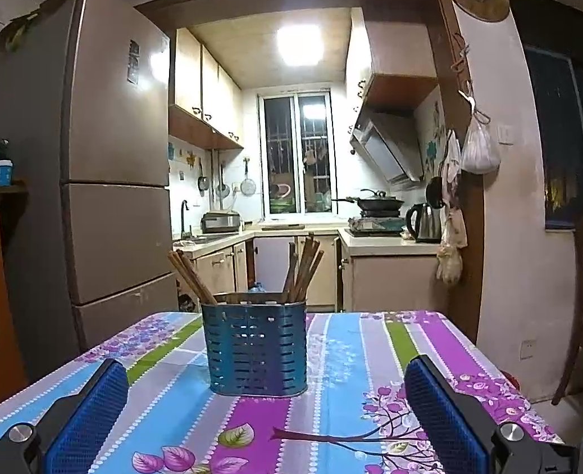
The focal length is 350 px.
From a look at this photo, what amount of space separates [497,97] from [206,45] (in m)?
2.084

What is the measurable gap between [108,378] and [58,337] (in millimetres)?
1015

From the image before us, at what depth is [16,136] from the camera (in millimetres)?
833

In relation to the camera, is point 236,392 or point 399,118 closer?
point 236,392

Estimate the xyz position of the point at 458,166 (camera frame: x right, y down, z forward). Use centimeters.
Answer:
(71.6, -30.8, 134.0)

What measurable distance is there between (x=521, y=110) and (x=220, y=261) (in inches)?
74.35

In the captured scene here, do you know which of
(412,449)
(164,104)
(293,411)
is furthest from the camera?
(164,104)

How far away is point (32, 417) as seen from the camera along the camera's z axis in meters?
0.333

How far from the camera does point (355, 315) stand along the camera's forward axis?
2.711 ft

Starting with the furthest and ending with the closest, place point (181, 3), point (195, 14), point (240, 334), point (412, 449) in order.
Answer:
point (195, 14)
point (181, 3)
point (240, 334)
point (412, 449)

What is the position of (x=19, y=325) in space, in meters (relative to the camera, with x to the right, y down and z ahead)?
(-0.908, 0.287, 0.871)

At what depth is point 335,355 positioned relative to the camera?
1.918ft

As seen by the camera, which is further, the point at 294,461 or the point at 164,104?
the point at 164,104

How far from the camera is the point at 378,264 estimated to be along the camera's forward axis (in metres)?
1.634

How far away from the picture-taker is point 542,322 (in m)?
1.306

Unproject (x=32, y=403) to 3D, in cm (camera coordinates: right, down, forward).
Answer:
(-38.7, 24.7, 36.6)

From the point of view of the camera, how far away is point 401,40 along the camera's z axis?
5.038ft

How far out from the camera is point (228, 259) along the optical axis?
90.57 inches

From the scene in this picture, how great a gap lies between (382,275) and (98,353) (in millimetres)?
1338

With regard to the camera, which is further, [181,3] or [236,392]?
[181,3]

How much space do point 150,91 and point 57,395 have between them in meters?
1.106

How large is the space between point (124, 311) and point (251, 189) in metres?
2.654

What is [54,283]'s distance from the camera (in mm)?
822
